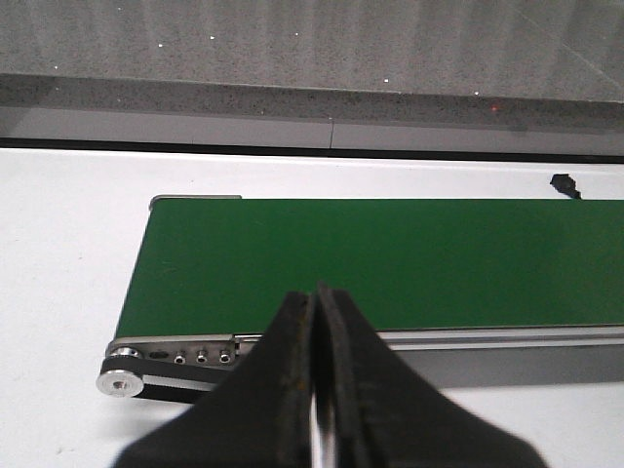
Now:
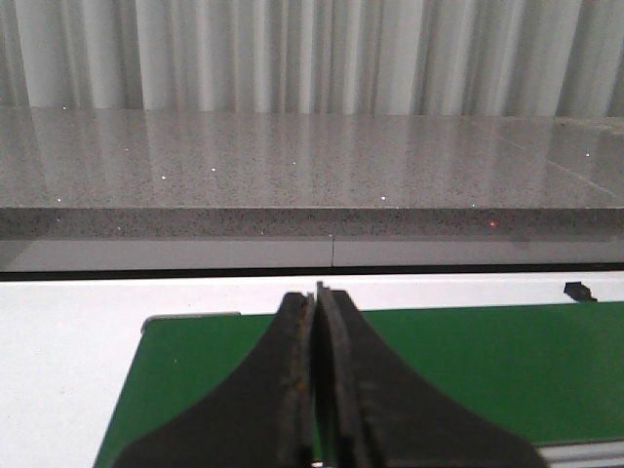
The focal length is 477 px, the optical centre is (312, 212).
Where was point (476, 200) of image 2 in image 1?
[480, 87]
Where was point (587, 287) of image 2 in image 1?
[573, 179]
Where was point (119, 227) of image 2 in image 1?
[119, 99]
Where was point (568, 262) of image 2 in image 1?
[562, 153]
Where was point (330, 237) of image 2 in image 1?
[329, 119]
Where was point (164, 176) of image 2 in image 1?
[160, 44]
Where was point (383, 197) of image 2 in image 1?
[386, 79]
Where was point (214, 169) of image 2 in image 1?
[212, 37]
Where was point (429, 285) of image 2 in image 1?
[423, 170]
